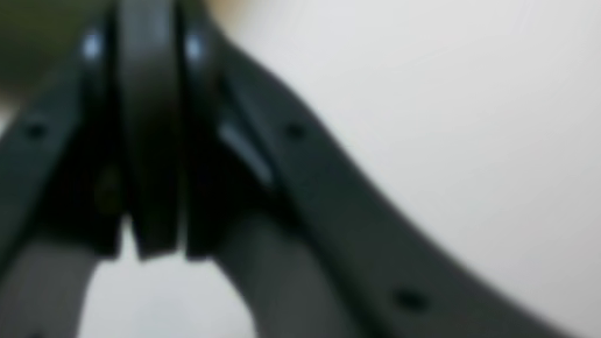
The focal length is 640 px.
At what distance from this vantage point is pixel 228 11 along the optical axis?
7.65 inches

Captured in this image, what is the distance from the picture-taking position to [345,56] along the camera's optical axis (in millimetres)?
198

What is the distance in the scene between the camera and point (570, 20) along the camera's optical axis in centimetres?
21.3

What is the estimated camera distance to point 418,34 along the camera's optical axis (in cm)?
20.3

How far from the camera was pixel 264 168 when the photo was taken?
0.08m

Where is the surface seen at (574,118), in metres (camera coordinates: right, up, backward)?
(0.079, 0.016, -0.208)

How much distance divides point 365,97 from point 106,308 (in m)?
0.10

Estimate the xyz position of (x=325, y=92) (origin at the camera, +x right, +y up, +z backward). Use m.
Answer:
(0.007, 0.023, -0.195)

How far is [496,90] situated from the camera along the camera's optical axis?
0.672 feet

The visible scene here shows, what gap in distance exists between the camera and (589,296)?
201 millimetres

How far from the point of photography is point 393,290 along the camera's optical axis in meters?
0.06

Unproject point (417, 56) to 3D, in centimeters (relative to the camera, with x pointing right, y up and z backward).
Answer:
(3.4, 3.5, -20.2)

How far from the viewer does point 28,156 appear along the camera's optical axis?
7.3 cm
